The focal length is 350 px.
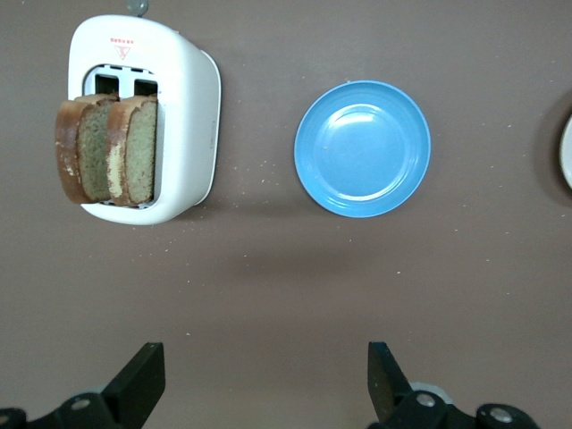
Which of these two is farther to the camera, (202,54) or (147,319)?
(147,319)

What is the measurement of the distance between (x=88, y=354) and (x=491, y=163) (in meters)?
0.762

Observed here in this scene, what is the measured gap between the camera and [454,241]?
563mm

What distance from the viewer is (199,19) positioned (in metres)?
0.490

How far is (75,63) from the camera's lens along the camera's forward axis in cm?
35.5

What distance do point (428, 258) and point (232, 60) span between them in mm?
436

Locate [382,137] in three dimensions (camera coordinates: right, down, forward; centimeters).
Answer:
(14.0, -12.2, 51.7)

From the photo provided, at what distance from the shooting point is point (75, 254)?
1.899 feet

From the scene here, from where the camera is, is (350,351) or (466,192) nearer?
(466,192)

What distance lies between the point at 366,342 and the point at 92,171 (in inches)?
19.84

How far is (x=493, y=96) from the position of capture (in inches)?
19.98

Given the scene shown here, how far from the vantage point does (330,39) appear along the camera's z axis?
493 mm

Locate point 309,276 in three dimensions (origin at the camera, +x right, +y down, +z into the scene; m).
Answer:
(0.034, 0.097, 0.582)

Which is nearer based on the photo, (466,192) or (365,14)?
(365,14)

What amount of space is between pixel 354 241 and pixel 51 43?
0.543m

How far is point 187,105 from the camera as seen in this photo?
37.4 centimetres

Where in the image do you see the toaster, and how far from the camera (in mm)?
(179, 107), 368 mm

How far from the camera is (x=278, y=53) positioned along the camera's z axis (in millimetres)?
499
